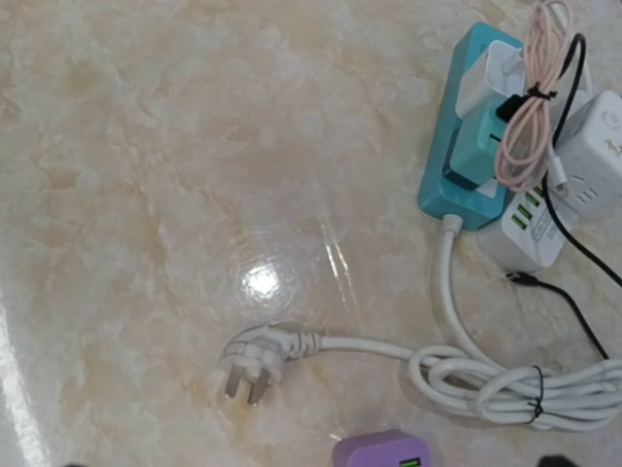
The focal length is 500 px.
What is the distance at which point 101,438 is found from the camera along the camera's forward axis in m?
0.256

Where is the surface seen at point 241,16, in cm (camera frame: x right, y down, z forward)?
(-4.8, -16.0, 34.5)

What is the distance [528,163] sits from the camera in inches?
9.42

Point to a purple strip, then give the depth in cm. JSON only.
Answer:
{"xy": [384, 450], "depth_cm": 25.7}

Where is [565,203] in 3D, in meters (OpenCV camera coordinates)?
(0.180, -0.021, 0.321)

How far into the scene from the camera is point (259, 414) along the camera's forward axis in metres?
0.278

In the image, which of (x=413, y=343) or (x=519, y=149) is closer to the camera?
(x=519, y=149)

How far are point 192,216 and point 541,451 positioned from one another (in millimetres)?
284

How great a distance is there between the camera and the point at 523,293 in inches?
13.21

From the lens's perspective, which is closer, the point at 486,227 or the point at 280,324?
the point at 280,324

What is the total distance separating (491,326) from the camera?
0.324 meters

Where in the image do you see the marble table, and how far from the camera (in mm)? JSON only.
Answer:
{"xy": [146, 195], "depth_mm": 297}

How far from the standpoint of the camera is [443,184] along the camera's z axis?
0.307 metres

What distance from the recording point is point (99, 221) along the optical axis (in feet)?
0.941

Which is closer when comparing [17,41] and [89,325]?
[89,325]

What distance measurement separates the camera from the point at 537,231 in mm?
315

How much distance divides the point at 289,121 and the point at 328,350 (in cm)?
15.3

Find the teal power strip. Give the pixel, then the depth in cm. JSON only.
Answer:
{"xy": [447, 199], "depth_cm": 30.8}

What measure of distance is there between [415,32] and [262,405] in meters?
0.299

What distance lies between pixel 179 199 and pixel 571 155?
0.808 ft
